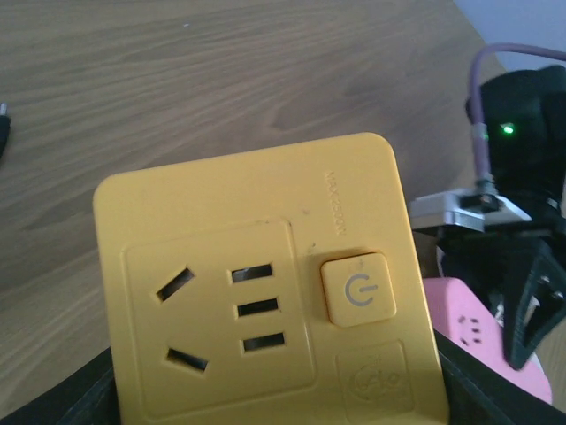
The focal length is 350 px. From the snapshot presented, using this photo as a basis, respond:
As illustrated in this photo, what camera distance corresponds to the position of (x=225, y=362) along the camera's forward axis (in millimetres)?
63

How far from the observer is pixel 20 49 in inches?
8.76

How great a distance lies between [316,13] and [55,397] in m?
0.440

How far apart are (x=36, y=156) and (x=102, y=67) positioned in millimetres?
83

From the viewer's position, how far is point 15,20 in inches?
8.96

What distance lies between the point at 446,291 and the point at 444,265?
89 mm

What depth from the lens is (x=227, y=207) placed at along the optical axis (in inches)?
2.61

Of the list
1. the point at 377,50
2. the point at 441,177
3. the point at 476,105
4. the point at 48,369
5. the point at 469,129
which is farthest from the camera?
the point at 469,129

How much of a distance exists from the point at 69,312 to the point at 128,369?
0.497 ft

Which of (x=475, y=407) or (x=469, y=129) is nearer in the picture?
(x=475, y=407)

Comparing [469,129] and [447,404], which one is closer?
[447,404]

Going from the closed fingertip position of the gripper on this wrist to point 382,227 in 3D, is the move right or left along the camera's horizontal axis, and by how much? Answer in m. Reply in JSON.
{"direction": "right", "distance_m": 0.019}

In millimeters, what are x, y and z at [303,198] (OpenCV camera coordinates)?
(4, -3, 68)

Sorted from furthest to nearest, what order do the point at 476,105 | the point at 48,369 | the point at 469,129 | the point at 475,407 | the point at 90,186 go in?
the point at 469,129, the point at 476,105, the point at 90,186, the point at 48,369, the point at 475,407

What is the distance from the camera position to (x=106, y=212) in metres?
0.065

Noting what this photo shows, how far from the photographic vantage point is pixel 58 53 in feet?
0.767

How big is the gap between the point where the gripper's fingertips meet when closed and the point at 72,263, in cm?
15.3

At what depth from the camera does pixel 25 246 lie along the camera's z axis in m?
0.185

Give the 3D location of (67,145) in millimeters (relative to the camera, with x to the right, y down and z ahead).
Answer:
(-134, -44, 215)

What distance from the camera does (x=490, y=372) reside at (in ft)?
0.215

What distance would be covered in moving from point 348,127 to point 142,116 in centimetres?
19.9

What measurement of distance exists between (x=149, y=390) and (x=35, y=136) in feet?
0.682

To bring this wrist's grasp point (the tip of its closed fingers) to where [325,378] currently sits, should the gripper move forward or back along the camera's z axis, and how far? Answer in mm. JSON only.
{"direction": "back", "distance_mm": 29}

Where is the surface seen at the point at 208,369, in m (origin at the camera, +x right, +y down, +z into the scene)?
(-0.013, 0.028, 0.063)

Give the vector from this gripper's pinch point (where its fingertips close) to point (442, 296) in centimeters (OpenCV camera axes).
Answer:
(10.3, 1.7, 12.8)

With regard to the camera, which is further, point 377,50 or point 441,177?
point 377,50

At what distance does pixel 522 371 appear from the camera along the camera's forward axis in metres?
0.246
